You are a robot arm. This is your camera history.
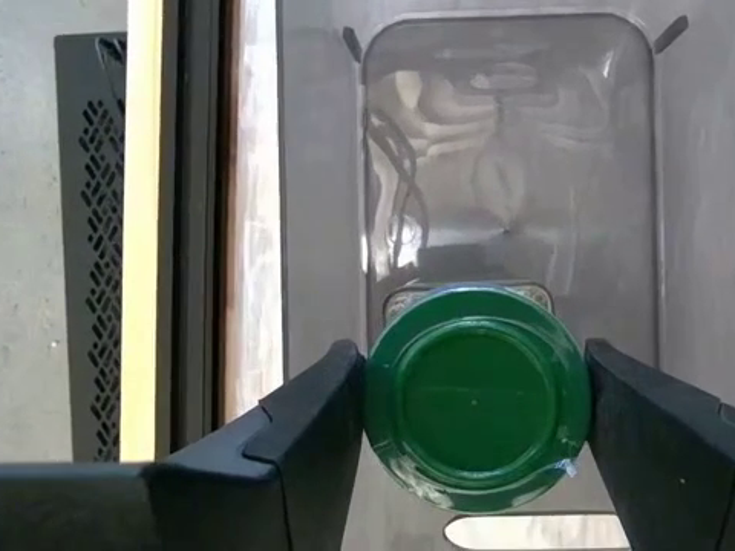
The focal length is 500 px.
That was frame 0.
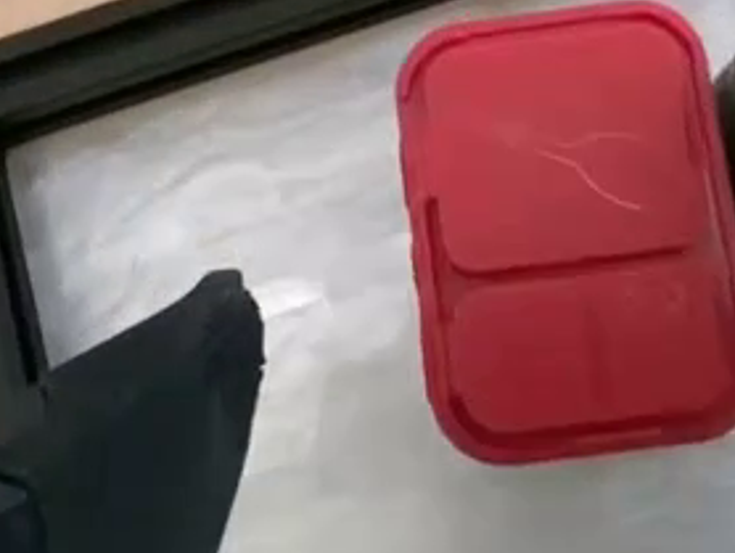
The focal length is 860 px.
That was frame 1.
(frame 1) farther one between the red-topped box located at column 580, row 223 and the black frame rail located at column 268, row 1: the black frame rail
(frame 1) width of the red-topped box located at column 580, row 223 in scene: 0.046 metres
